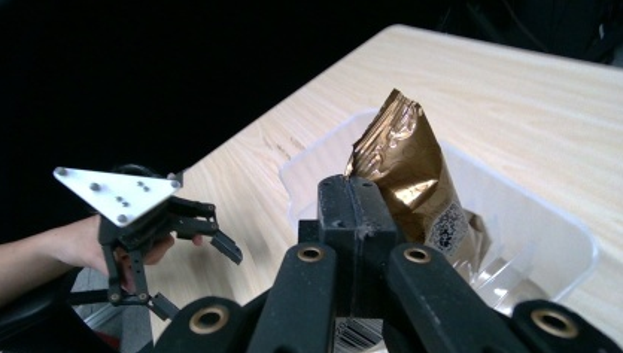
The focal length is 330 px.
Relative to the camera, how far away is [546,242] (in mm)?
215

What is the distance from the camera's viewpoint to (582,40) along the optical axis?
0.97 m

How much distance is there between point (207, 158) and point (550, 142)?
0.50 meters

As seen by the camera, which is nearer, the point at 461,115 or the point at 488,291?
the point at 488,291

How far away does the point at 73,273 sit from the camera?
423 millimetres

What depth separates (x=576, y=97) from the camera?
1.161 ft

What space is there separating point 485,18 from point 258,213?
1159 millimetres

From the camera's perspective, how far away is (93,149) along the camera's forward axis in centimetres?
73.1

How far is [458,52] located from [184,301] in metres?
0.52

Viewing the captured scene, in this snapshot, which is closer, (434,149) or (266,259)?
(434,149)

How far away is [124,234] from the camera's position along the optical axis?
30.4 centimetres

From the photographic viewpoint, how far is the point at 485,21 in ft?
3.75

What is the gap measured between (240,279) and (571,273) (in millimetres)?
307

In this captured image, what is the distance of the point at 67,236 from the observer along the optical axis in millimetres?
336

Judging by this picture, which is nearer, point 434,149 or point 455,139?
point 434,149

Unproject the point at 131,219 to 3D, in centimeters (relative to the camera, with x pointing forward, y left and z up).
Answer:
(27.0, 15.0, -3.6)

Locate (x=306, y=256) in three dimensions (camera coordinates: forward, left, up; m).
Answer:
(0.071, 0.001, -0.018)

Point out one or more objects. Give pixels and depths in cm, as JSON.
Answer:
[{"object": "gold bag", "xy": [403, 166], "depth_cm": 11.1}, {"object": "bin", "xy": [552, 225], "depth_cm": 20.3}]
